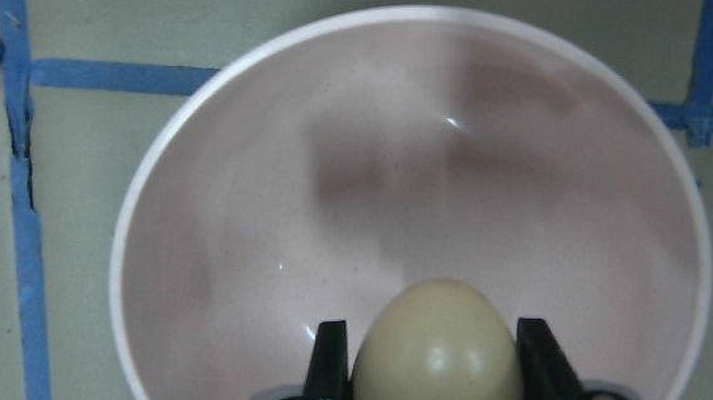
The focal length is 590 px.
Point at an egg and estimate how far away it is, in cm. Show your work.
Position in the image: (436, 371)
Endpoints: (355, 363), (517, 363)
Span in the image = 517 − 355 = 162 px
Actual span ≈ 3.9 cm
Depth = focal length × actual span / span in the image = 590 × 3.9 / 162 = 14.2 cm
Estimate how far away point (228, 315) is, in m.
0.20
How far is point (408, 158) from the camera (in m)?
0.21
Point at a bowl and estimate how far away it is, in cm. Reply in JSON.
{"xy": [383, 150], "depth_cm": 21.2}
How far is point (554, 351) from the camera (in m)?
0.14
